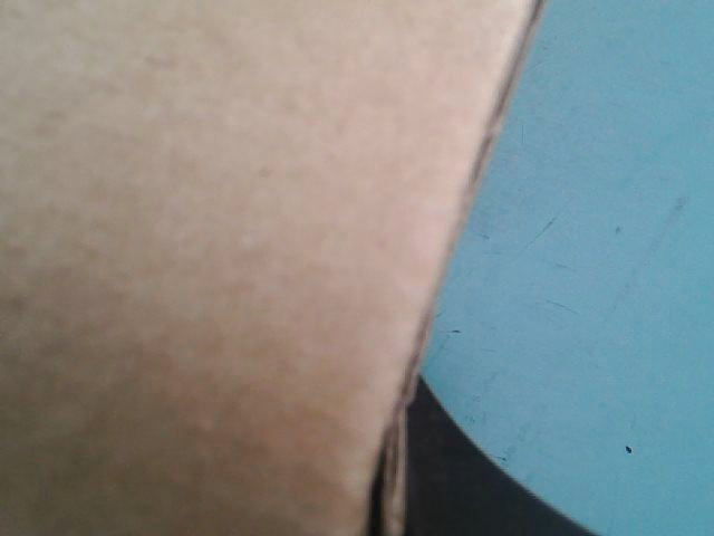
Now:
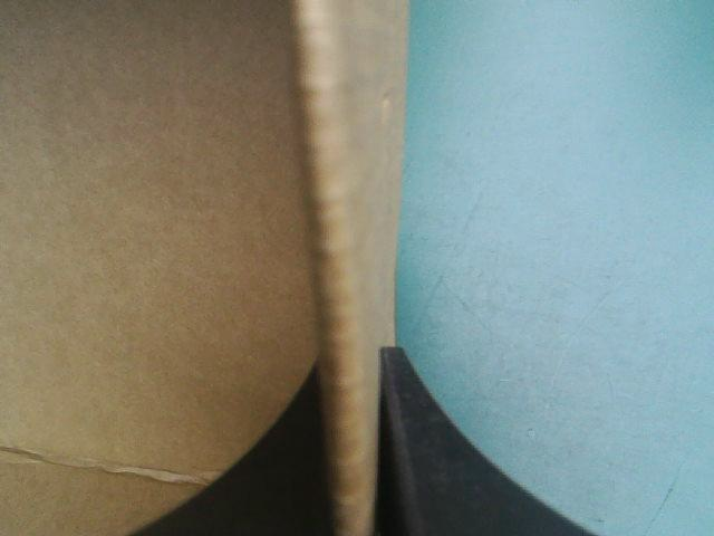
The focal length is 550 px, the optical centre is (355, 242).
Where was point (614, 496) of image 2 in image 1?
[505, 202]
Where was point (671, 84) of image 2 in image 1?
out of view
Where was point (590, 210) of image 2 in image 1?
out of view
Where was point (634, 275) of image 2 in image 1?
[571, 26]
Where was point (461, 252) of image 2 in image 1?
out of view
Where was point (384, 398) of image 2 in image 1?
on the gripper
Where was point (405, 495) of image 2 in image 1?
on the gripper
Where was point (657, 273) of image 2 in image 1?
[592, 28]
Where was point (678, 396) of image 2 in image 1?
[582, 133]
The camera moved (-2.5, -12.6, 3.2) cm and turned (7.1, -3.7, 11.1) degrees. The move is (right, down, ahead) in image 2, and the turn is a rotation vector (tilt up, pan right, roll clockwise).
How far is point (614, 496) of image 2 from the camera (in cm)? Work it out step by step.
In image 1: (505, 202)
Lens distortion: small
With the camera's turn undone = (505, 202) rotated by (-7.1, 3.7, -11.1) degrees = (539, 238)
Shift in y = 238 - 496 = -258 px
Pixels from centre = 238 - 242 = -4 px
Depth = (focal length × move down - pixels from centre × move ahead) / shift = (550 × (-12.6) - (-4) × 3.2) / (-258) = (-6930 - (-12.8)) / (-258) = -6917.2 / (-258) = 26.8 cm
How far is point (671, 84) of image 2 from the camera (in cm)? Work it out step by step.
In image 1: out of view, so can't triangulate
Depth by eye ≈ 32.3 cm
